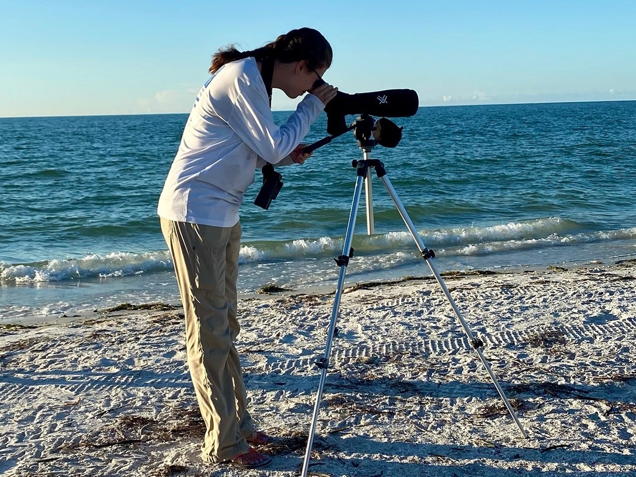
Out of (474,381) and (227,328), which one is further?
(474,381)

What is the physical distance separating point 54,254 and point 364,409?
7813 mm

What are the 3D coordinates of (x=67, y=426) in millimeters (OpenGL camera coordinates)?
(-1198, -902, -3397)

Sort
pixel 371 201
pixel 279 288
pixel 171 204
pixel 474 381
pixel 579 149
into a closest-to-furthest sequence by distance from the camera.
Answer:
1. pixel 171 204
2. pixel 371 201
3. pixel 474 381
4. pixel 279 288
5. pixel 579 149

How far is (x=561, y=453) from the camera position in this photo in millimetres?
3186

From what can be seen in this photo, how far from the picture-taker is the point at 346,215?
13.5m

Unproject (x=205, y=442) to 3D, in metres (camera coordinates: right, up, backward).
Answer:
(-0.47, -0.86, -3.03)

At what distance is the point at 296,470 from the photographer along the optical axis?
9.86 feet

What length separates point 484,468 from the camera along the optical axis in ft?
9.98

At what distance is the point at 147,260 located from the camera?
901cm

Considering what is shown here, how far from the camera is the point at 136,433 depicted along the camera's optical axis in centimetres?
333

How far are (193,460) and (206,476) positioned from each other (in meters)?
0.15

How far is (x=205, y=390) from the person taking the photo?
2.87 metres

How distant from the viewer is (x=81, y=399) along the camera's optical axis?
3750mm

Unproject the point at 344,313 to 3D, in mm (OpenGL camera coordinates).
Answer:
(196, -571, -5535)

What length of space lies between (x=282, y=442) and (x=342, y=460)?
307 mm

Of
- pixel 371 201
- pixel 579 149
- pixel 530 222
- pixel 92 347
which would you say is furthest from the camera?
pixel 579 149

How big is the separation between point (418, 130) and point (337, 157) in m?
23.9

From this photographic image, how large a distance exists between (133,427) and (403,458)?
4.17ft

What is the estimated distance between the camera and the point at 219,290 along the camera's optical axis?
9.07 ft

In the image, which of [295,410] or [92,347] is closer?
[295,410]

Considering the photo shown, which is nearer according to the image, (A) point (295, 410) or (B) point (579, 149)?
(A) point (295, 410)

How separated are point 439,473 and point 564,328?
92.4 inches
